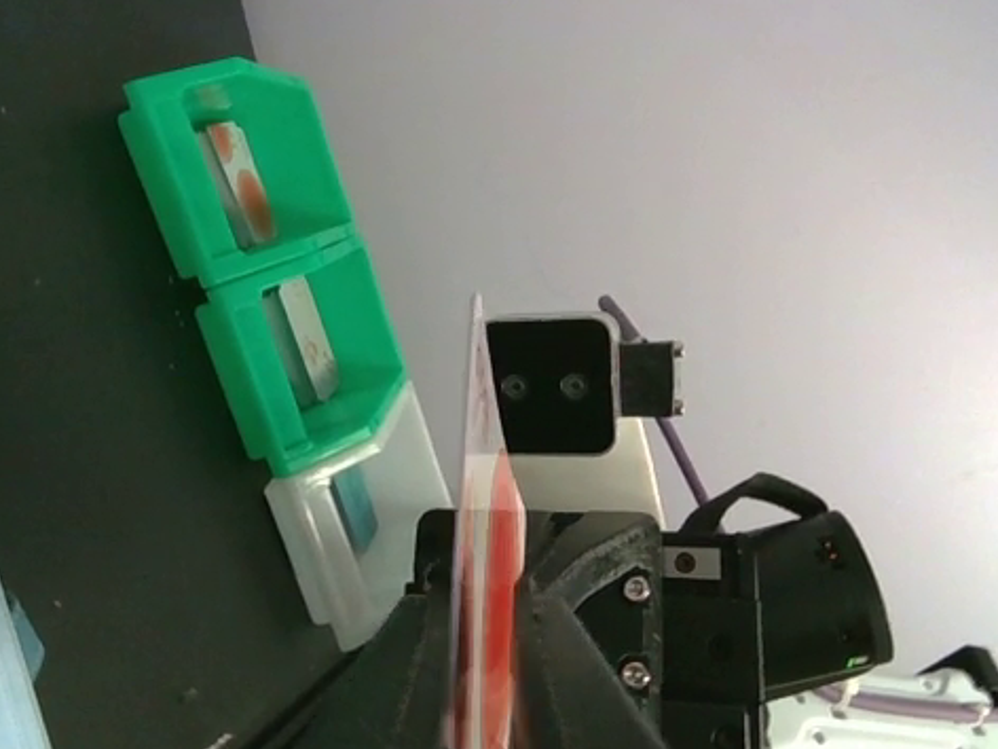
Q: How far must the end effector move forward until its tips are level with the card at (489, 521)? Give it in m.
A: Roughly 0.005 metres.
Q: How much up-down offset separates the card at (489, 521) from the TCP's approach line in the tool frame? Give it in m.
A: Up 0.012 metres.
